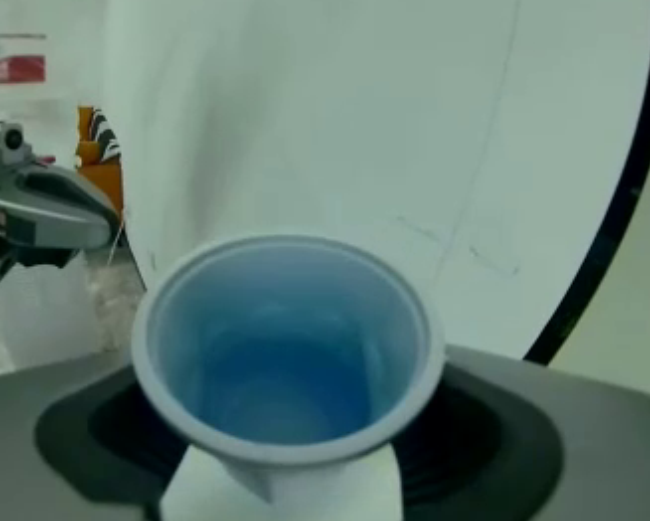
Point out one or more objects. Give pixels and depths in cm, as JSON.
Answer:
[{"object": "cup", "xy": [291, 360], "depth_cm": 11.4}]

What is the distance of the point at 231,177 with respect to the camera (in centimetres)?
48.1

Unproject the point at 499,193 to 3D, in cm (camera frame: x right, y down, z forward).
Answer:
(13.1, -4.4, 20.7)

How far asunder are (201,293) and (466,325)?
23.4cm

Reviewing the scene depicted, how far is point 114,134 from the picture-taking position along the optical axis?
1485 mm

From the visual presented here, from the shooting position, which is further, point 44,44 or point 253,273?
point 44,44

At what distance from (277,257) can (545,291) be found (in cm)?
20.7

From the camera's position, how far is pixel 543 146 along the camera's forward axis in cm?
17.5

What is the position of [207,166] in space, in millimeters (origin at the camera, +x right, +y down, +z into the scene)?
(-234, -184, 546)

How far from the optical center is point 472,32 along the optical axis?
177mm

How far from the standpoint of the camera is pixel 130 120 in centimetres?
108.8

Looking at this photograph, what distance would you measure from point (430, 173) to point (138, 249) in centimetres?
149.4

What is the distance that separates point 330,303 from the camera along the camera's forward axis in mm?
103

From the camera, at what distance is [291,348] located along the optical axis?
112 mm

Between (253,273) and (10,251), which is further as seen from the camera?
(10,251)

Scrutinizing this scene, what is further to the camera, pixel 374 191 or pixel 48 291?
pixel 48 291

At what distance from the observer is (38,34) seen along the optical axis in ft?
1.053

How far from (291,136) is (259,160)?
82 mm
